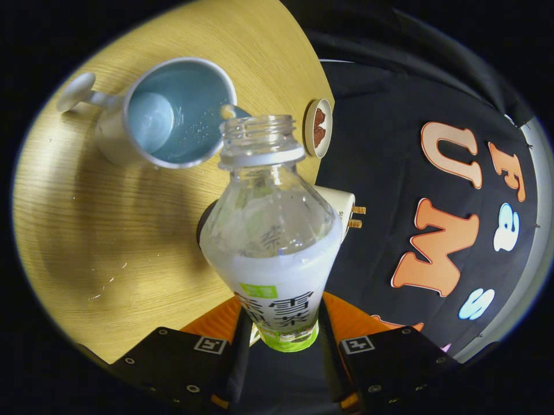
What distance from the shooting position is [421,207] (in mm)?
496

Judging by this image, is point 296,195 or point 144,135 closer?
point 296,195

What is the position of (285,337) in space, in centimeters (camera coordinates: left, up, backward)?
(-0.5, -11.4, -11.2)

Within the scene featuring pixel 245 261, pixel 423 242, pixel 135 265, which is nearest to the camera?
pixel 245 261

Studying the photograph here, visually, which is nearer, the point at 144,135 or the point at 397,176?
the point at 144,135

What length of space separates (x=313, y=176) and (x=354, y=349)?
623mm

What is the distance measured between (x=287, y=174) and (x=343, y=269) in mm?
611

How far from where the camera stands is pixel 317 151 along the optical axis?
0.521m

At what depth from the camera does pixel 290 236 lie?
0.068m

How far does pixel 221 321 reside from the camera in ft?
0.307

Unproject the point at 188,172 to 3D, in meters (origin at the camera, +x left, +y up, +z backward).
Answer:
(0.112, 0.052, -0.217)

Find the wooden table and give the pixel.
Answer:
(103, 230)

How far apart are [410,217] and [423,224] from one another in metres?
0.059

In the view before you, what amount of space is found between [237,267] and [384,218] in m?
0.607

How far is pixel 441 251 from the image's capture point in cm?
43.6

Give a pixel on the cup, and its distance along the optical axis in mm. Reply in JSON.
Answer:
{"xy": [171, 116], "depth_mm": 154}

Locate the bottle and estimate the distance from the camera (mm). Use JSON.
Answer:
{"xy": [273, 230], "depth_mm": 69}

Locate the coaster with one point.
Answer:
[317,128]

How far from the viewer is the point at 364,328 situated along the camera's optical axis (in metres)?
0.077

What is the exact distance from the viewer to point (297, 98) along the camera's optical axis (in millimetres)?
401

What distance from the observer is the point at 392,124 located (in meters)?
0.574
